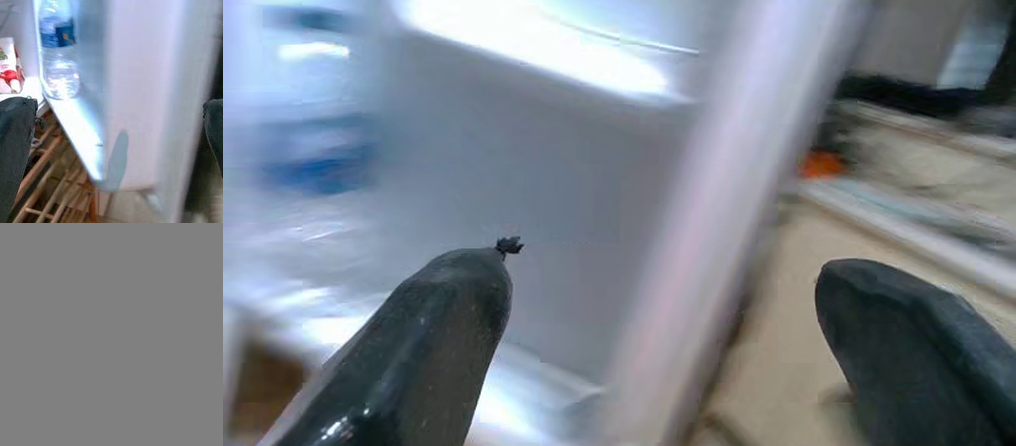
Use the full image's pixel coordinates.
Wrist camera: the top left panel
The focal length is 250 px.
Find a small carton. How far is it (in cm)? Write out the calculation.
Position in the image: (1, 64)
Endpoints: (0, 38), (6, 93)
Size in the image = √((6 - 0)² + (93 - 38)²) = 55 px
Real size ≈ 11.9 cm
Distance = focal length × real size / size in the image = 250 × 11.9 / 55 = 54.1 cm
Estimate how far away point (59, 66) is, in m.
0.462
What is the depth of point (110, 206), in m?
1.025
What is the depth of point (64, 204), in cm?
58.4
